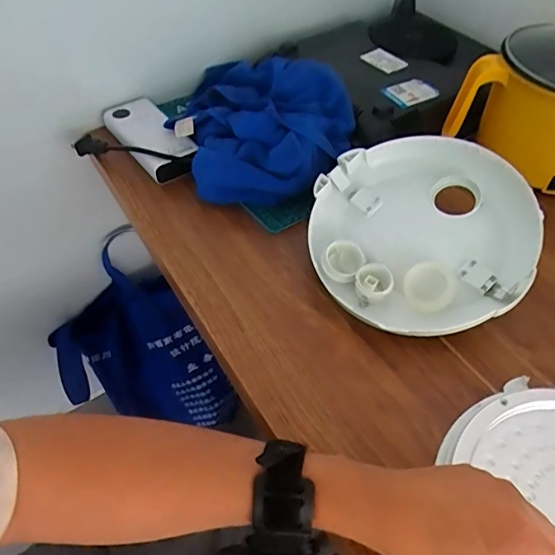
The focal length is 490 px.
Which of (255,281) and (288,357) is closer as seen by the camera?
(288,357)

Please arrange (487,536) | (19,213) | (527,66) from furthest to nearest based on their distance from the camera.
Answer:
(19,213)
(527,66)
(487,536)

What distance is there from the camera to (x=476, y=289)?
1.438ft

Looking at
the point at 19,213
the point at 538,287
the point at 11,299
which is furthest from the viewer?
the point at 11,299

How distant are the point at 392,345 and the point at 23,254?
2.069 feet

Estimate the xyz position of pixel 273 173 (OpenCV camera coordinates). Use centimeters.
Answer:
(-0.4, -11.2, 52.5)

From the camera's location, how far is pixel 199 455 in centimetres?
29.7

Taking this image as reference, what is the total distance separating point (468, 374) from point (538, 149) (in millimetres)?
298

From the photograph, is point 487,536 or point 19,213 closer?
point 487,536

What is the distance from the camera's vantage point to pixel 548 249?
1.642ft

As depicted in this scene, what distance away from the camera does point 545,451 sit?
0.362 metres

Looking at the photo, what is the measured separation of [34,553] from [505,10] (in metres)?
1.239

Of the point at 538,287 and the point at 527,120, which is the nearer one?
the point at 538,287

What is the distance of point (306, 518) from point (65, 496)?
142 mm

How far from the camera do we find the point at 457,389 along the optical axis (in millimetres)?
407

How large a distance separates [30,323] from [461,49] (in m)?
0.854

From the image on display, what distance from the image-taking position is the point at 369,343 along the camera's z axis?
17.06 inches

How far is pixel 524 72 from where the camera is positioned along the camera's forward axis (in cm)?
53.9

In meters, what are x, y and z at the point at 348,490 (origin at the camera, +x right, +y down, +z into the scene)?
(0.042, 0.128, 0.291)

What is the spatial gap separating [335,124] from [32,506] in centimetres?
46.6

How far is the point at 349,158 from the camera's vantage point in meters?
0.509

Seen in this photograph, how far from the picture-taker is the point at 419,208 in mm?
489

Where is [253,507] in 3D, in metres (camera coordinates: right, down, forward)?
(-0.015, 0.137, 0.290)
